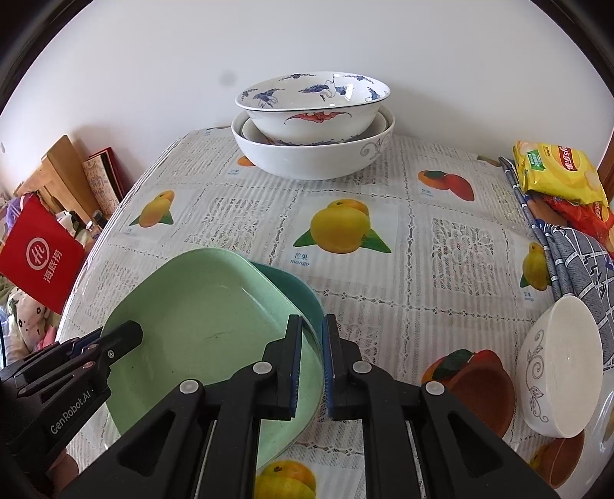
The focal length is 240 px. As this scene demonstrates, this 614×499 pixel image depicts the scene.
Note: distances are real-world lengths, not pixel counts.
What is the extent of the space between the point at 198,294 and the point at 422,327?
0.567 ft

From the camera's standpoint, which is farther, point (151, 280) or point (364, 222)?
point (364, 222)

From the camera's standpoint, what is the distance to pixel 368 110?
0.646 ft

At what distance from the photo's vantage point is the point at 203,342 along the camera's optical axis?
0.141 m

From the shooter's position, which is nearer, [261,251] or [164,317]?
[164,317]

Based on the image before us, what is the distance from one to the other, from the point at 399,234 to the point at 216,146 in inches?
12.55

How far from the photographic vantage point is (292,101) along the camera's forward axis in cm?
29.8

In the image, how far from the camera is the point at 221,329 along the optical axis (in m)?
0.144

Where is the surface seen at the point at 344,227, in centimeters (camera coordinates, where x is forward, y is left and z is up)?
(22.2, -3.5, 2.1)

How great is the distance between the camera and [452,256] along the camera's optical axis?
0.654 ft

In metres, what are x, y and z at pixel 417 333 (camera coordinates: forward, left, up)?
(0.164, -0.087, -0.065)

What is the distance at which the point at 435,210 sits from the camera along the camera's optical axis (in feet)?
0.765

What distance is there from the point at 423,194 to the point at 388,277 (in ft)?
0.408

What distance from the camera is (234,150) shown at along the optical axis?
333 millimetres

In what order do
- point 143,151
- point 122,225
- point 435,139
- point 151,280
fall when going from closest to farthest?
point 151,280, point 122,225, point 435,139, point 143,151

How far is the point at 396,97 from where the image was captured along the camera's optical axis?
302 millimetres

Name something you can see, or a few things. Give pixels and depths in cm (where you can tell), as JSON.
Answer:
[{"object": "blue-and-red patterned bowl", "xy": [313, 105]}, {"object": "darker teal plate", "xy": [294, 286]}, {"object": "light green square plate", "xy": [207, 326], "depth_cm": 14.5}, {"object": "small white bowl", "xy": [561, 369]}, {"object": "large white bowl", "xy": [313, 153], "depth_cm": 20.2}, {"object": "blue checked cloth", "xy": [576, 253]}]

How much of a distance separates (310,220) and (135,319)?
17.9 cm
